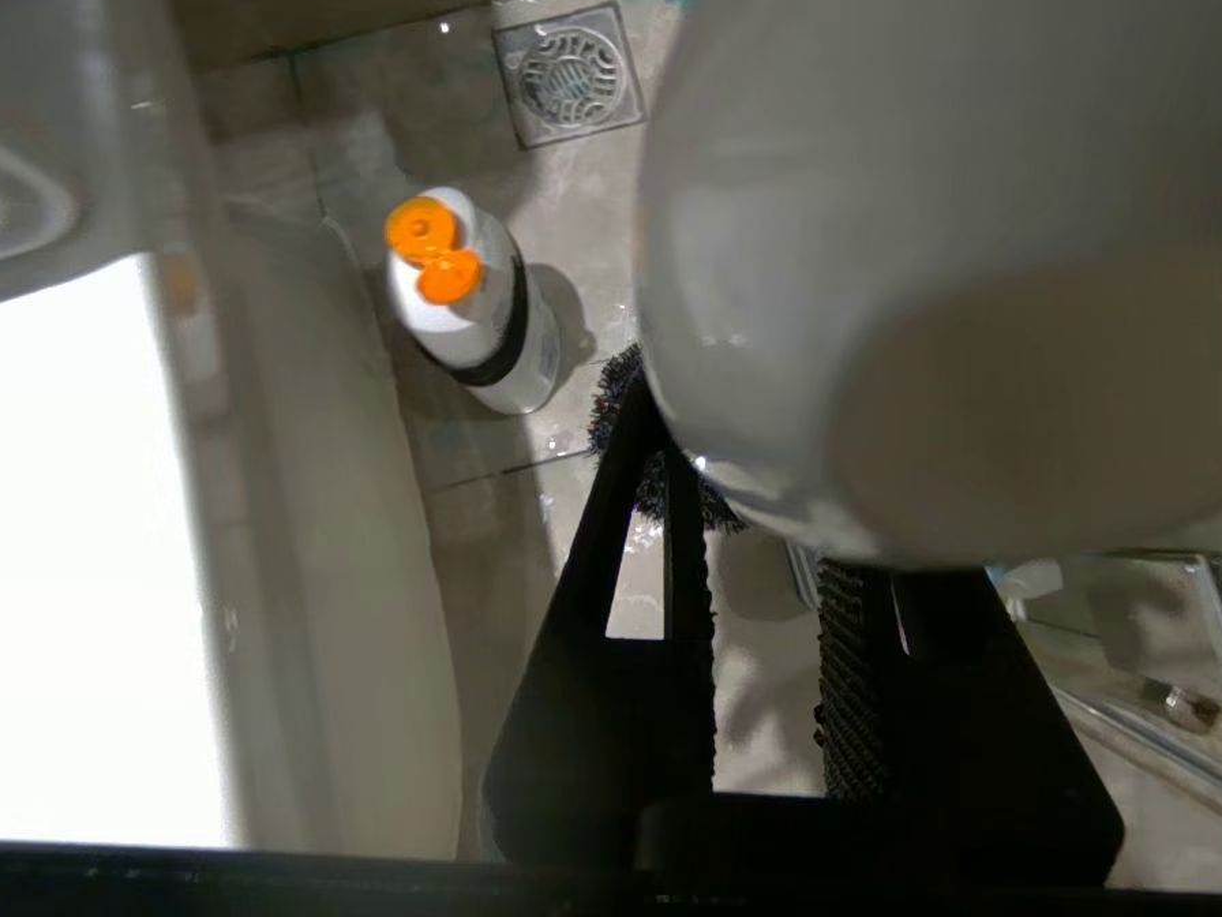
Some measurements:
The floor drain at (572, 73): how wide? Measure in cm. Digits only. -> 9.7
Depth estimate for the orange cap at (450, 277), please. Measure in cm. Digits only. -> 37.5
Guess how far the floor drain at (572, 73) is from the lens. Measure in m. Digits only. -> 0.671
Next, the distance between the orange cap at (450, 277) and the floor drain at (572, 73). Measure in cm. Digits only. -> 36.2
